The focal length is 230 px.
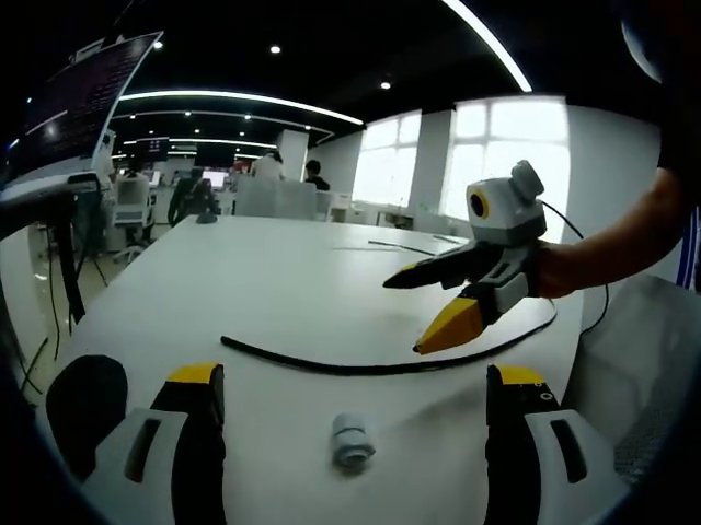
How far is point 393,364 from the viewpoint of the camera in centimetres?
18.9

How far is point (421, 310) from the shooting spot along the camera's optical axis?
322mm

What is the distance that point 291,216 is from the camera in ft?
4.00

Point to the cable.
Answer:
[372,368]

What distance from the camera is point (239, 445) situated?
9.1 cm

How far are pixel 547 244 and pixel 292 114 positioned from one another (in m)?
6.03

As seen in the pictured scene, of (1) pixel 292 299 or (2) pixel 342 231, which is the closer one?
(1) pixel 292 299

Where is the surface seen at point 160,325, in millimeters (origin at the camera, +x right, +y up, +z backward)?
(-196, -61, -167)

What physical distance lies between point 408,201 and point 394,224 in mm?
531

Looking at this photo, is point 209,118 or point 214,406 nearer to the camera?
point 214,406

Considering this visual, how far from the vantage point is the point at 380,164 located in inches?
166.47

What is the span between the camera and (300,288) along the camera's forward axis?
13.03 inches

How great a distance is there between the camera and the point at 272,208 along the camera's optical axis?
1.16 metres

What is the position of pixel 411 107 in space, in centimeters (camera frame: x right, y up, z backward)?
(99.3, 277.8, -334.2)

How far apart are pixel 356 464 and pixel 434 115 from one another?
400.4cm

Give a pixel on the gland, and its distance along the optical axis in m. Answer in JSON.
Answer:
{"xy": [353, 442], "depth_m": 0.090}

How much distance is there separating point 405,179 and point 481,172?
1.41m

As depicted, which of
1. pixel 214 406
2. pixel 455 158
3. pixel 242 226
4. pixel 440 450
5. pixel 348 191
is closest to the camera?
pixel 214 406

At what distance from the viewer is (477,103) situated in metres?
2.38
